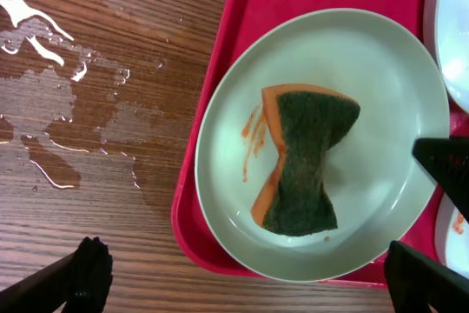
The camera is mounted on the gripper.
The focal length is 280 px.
<question>Would cropping away the left half of the photo leave the part of the plate seen at (340, 49) in it?</question>
<answer>yes</answer>
<question>If this photo were rotated 180 degrees, would the plate seen at (340, 49) end up left of centre?</question>
<answer>yes</answer>
